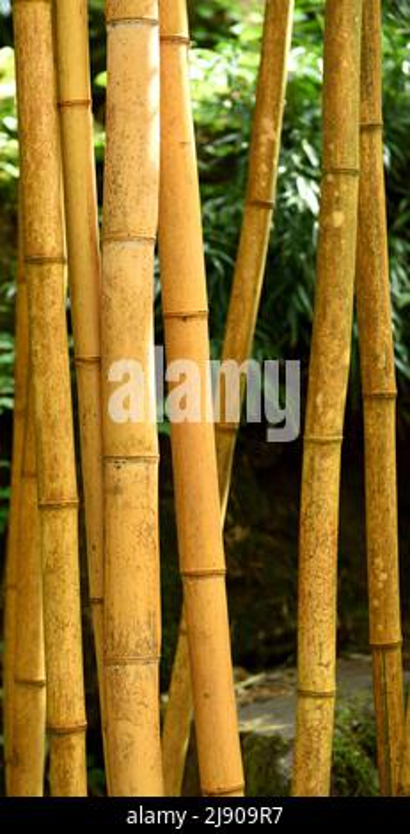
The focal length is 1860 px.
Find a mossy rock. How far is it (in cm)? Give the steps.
Pixel: (281, 753)
Endpoints: (185, 778), (375, 746)
Apparent size = √((375 - 185)² + (778 - 746)²) = 193 px
Actual size ≈ 40.0 cm
Depth = focal length × actual size / apparent size = 1860 × 40.0 / 193 = 385.5 cm
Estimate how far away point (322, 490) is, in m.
2.811
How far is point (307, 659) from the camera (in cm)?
280.1
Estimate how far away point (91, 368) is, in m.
2.667
